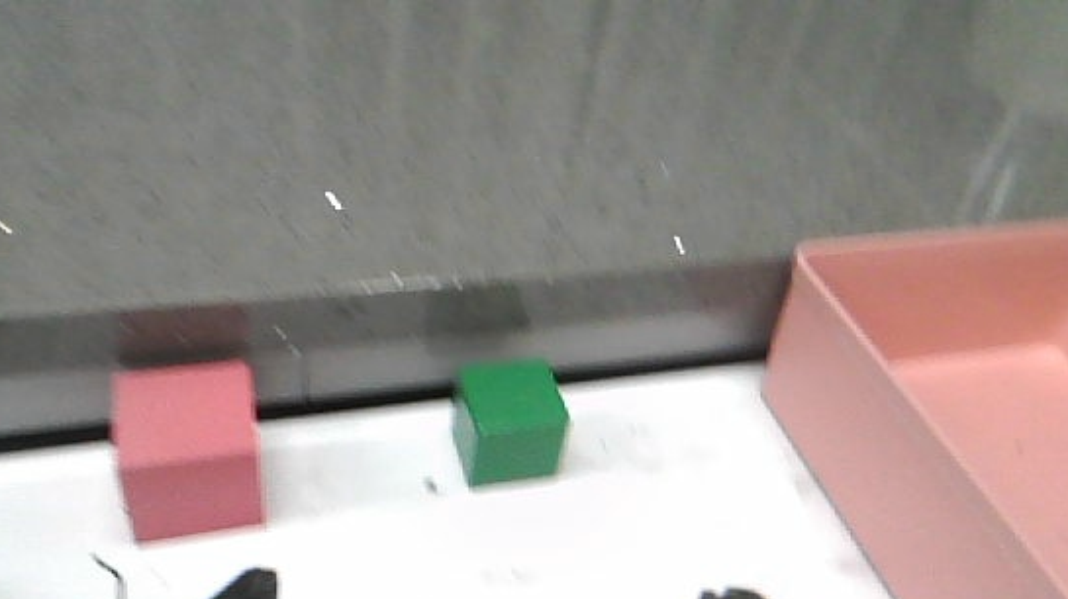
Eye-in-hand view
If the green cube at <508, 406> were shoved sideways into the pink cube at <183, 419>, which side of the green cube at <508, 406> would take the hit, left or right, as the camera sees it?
left
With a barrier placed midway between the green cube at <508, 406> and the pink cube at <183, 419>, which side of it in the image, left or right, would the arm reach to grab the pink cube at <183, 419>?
left
